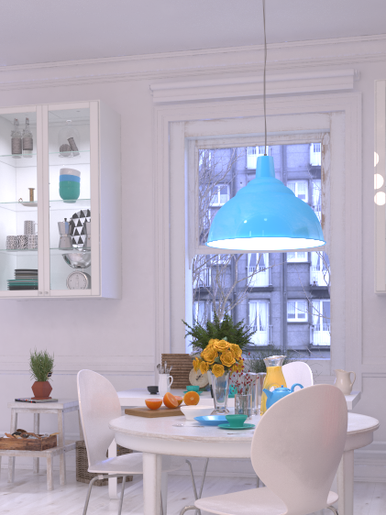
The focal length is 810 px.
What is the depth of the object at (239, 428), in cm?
316.9
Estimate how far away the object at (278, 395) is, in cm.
345.7
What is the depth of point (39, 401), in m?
5.491
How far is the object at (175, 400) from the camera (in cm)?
375.5
